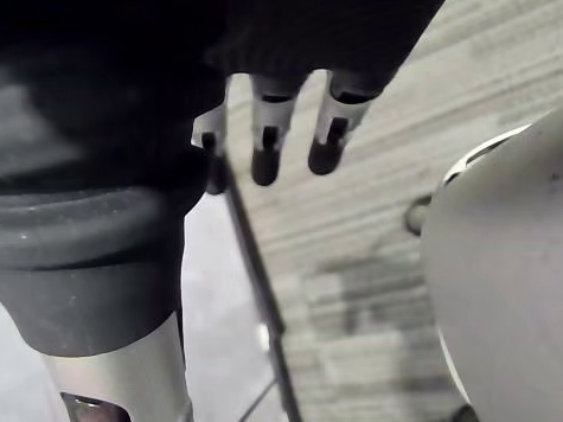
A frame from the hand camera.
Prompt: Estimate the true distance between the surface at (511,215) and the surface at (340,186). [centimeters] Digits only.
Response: 52.9

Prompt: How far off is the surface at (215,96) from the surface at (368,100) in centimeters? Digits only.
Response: 8.9

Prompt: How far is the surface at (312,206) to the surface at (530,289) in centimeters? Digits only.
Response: 55.0

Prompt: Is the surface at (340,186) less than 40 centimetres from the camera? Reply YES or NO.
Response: NO

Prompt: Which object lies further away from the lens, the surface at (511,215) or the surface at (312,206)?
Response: surface at (312,206)

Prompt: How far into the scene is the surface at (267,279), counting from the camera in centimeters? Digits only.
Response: 67.3

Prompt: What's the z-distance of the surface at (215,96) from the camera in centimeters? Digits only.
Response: 6.5

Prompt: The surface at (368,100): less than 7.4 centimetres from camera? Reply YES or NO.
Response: NO

